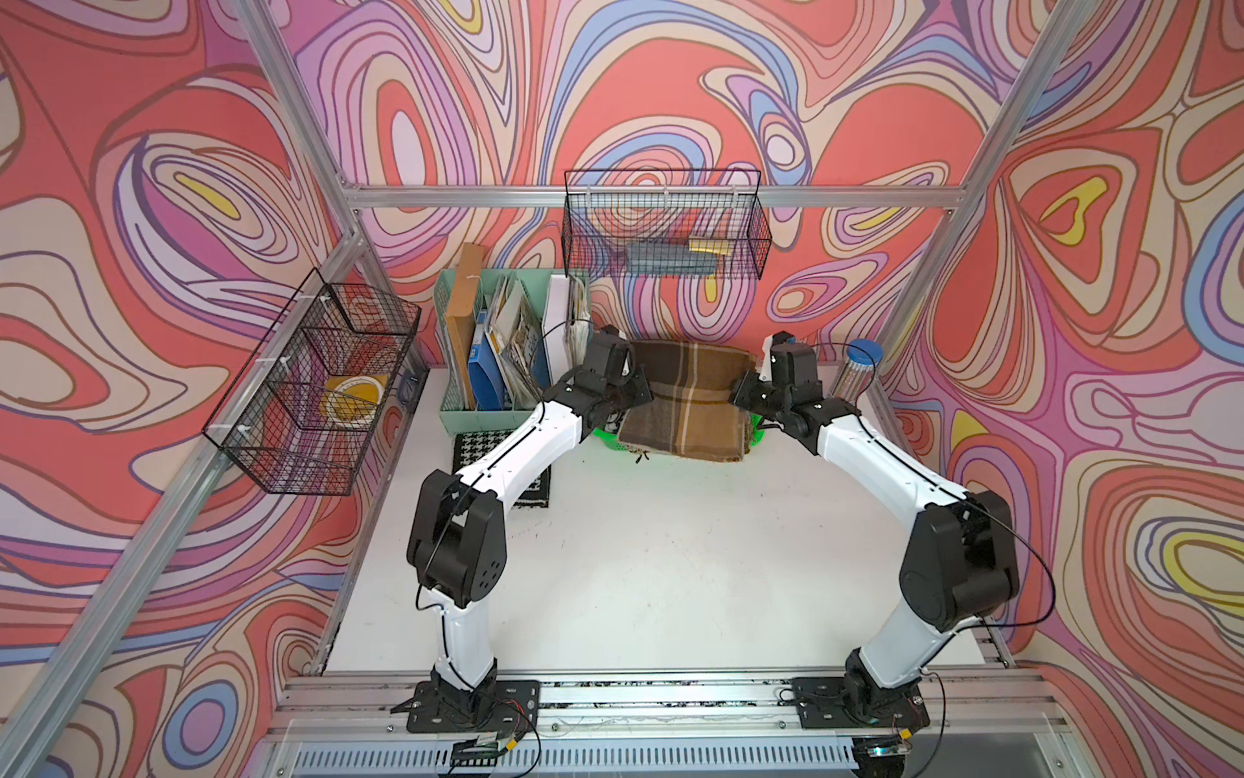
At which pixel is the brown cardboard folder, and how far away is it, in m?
(461, 319), 0.847 m
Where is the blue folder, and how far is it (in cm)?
(488, 389), 98.0 cm
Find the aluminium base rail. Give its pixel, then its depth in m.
(676, 723), 0.740 m
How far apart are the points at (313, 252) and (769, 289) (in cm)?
92.8
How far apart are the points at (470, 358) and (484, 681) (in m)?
0.56
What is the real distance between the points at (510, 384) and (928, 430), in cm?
93.1
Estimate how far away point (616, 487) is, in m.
1.00
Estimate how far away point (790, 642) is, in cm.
81.6
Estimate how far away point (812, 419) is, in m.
0.64
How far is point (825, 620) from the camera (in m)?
0.83
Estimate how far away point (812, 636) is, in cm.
82.7
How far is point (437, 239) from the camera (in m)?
1.00
